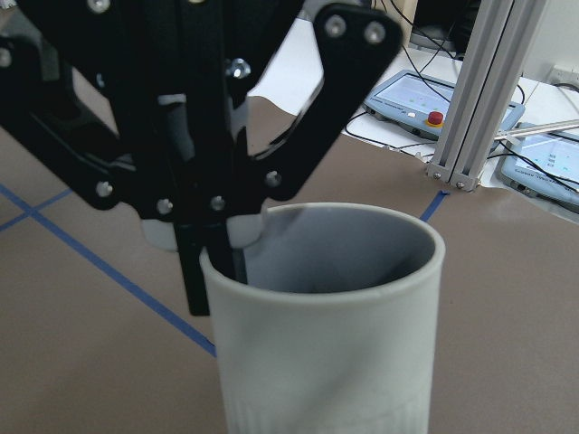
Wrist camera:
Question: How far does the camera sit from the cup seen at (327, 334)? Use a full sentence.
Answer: Relative to the camera, the cup seen at (327, 334) sits at a depth of 5.0 inches.

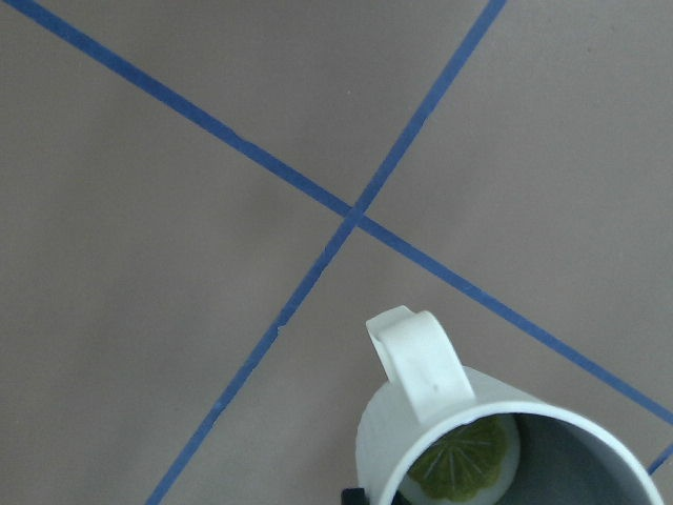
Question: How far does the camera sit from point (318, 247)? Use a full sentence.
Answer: Relative to the camera, point (318, 247) sits at a depth of 14.0 inches.

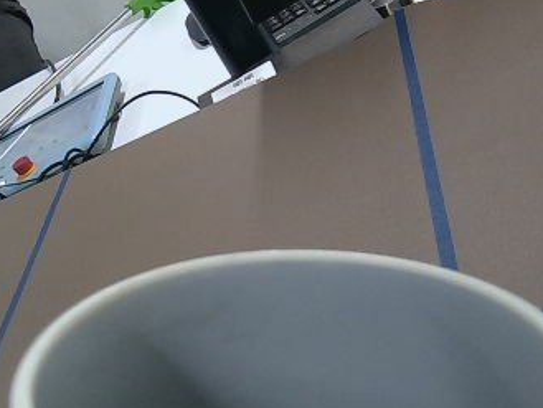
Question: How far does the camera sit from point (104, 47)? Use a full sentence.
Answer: Relative to the camera, point (104, 47) sits at a depth of 56.9 inches.

